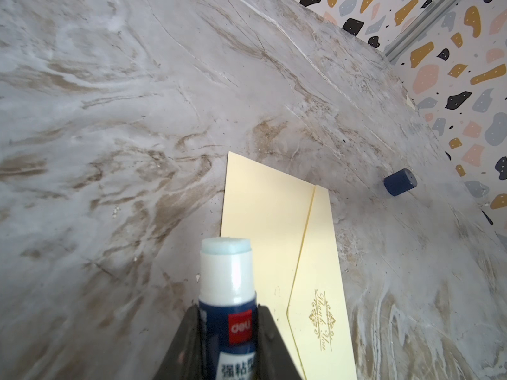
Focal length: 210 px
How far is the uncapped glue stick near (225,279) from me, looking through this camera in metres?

0.081 metres

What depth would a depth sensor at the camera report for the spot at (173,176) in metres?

0.141 metres

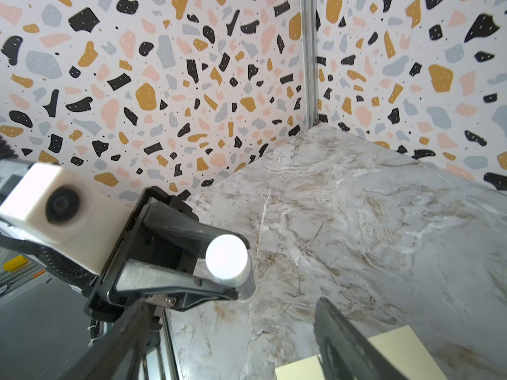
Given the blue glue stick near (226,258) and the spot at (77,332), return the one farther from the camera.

The spot at (77,332)

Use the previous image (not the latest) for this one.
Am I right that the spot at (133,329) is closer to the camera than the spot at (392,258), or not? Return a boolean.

True

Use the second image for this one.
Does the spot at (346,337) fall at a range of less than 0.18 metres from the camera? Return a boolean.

True

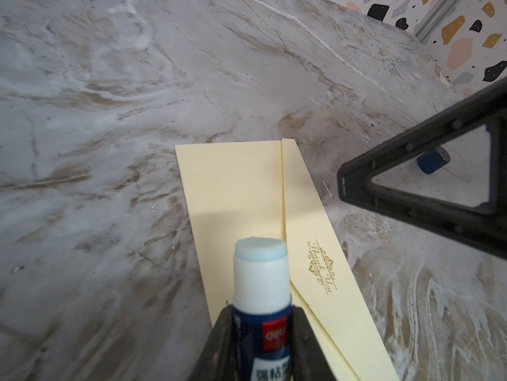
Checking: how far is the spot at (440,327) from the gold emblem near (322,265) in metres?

0.118 metres

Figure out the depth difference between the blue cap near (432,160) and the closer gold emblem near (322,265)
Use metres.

0.100 metres

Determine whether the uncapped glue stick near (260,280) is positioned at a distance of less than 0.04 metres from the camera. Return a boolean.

False

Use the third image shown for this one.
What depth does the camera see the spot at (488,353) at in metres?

0.167 metres

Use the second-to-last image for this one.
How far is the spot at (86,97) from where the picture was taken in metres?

0.490 metres

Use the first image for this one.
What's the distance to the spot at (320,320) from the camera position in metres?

0.154 metres

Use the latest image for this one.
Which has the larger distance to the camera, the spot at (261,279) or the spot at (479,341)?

The spot at (479,341)

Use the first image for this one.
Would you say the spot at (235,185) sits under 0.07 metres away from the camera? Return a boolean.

False

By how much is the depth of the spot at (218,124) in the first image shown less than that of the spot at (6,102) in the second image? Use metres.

0.232 metres

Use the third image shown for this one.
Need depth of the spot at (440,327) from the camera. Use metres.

0.164 metres

